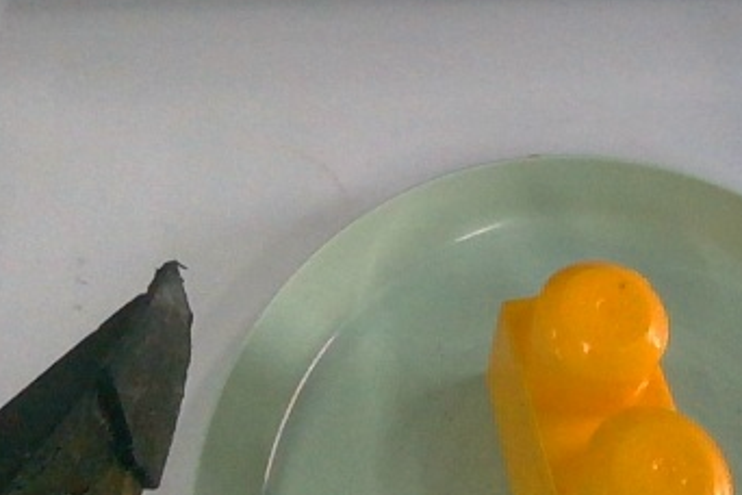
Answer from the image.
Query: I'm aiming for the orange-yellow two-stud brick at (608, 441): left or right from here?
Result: Right
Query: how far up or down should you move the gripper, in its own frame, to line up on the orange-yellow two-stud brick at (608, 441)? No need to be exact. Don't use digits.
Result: Six centimetres down
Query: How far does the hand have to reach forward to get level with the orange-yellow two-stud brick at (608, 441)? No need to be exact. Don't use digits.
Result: Three centimetres
